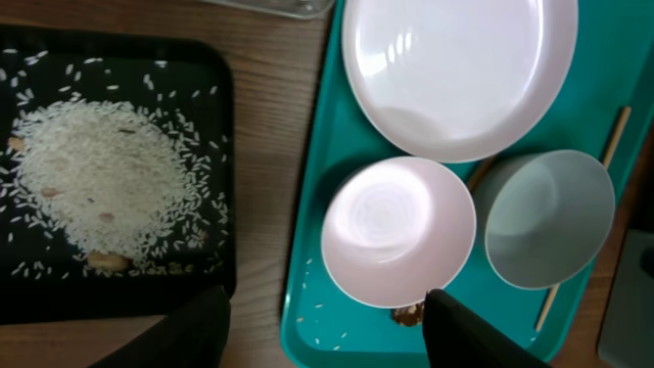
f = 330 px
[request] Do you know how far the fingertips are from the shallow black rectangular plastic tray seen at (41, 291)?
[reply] 27.0cm.
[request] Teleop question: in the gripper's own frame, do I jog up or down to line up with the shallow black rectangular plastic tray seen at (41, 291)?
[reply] Down.
